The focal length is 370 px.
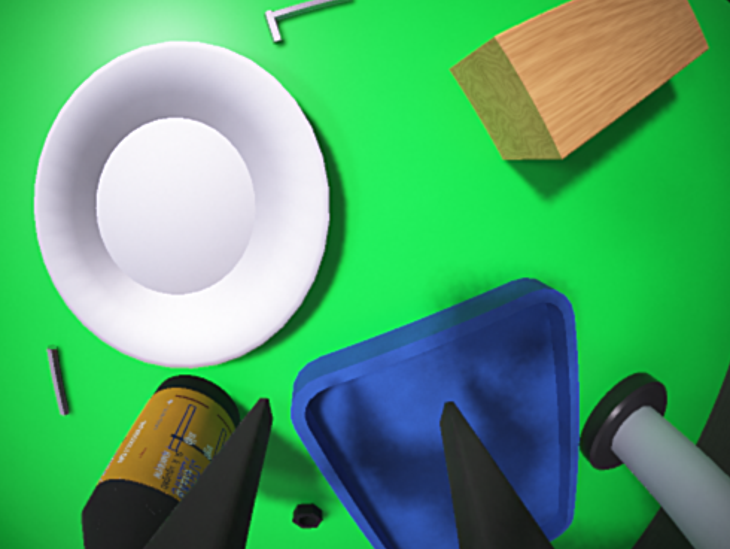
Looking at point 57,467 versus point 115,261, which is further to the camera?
point 57,467

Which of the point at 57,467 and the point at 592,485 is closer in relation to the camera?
the point at 57,467

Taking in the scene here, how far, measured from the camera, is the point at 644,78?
0.395 ft

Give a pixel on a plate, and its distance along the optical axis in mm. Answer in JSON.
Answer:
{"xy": [182, 205], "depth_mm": 162}

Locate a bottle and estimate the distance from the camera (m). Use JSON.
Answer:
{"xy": [151, 479], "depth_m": 0.113}

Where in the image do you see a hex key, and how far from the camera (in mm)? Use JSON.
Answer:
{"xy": [297, 9], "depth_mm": 142}

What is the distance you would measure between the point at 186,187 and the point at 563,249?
0.683 ft

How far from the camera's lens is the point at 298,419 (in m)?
0.182

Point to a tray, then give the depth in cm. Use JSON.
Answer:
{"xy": [401, 411], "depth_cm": 20.9}

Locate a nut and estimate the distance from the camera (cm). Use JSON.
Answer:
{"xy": [307, 510], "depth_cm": 22.1}

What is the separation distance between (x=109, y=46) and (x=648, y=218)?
1.133 ft

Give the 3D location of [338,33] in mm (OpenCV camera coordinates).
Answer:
(-12, -116, 152)

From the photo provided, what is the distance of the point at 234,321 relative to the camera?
17.1 centimetres

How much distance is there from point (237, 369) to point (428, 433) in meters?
0.123

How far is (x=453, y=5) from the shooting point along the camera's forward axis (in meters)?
0.153

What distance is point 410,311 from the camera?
19.5 centimetres

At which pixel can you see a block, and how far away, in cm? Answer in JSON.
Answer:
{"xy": [580, 64], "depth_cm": 11.7}

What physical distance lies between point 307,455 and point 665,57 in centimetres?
30.6

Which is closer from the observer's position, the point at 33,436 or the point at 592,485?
the point at 33,436

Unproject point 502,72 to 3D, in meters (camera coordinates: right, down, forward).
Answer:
(0.055, -0.079, 0.124)

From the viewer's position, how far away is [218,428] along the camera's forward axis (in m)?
0.167

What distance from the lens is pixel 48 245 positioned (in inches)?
5.65

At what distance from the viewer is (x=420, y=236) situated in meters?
0.184
